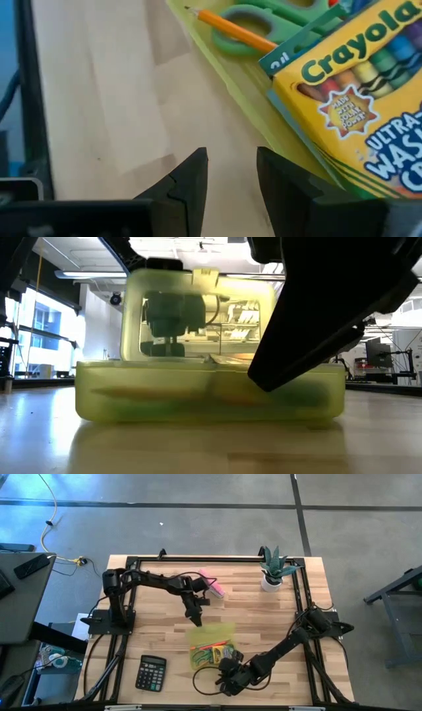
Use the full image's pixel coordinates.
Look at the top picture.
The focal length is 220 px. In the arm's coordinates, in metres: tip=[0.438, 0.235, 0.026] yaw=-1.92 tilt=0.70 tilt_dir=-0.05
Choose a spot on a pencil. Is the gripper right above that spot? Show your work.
Pencil: pixel (230, 26)
Spot straight below the gripper: (242, 162)
Error right in the picture ≈ -0.003 m
Error up in the picture ≈ 0.089 m
Picture right, in the arm's axes = (cos(yaw), sin(yaw)) = (cos(-1.92), sin(-1.92)) = (-0.342, -0.940)
Picture up, in the arm's axes = (-sin(yaw), cos(yaw)) = (0.940, -0.342)
Move = error right × picture right + error up × picture up = -0.003 × (-0.342, -0.940) + 0.089 × (0.940, -0.342) = (0.085, -0.028) m
Target = tip + move = (0.438, 0.235) + (0.085, -0.028) = (0.523, 0.207) m
Distance to move = √(0.085² + (-0.028)²) = 0.089 m
Lined up (within 0.02 m)? 0.089 ≥ 0.02, so no
